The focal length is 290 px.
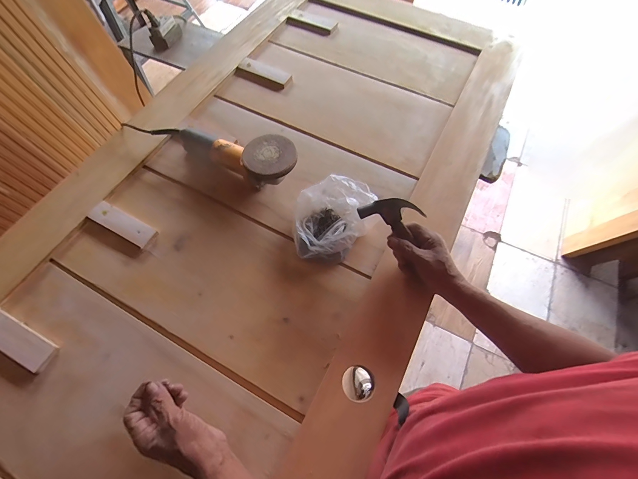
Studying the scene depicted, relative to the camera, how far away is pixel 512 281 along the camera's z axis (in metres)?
1.47

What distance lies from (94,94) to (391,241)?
1356 millimetres

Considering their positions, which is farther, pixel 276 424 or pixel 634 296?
pixel 634 296

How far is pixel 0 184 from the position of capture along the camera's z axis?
101.1cm

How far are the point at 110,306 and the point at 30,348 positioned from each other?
130 mm

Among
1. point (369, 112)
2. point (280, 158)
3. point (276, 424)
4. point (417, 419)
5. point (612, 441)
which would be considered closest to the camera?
point (612, 441)

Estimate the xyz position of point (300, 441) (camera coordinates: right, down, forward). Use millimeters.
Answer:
(-28, 307, 445)

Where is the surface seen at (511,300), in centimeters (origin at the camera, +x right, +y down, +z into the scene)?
(95.6, 30.5, 144.7)

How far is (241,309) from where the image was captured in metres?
0.53

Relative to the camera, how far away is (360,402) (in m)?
0.47

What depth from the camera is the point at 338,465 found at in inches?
16.90

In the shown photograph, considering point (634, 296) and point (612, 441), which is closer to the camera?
point (612, 441)

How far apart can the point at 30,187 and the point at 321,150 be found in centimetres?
114.5

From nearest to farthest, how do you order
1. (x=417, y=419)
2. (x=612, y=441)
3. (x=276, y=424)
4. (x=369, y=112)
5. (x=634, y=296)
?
1. (x=612, y=441)
2. (x=417, y=419)
3. (x=276, y=424)
4. (x=369, y=112)
5. (x=634, y=296)

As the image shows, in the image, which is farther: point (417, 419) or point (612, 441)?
point (417, 419)

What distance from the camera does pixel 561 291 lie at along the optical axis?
4.746ft

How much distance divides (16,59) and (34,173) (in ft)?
1.22

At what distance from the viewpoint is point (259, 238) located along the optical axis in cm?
59.3

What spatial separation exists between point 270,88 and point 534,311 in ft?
5.09

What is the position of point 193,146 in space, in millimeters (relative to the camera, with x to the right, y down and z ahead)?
(-280, -207, 650)

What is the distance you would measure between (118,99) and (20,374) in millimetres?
1170

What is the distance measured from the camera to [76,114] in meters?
1.14

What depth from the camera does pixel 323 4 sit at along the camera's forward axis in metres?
0.91
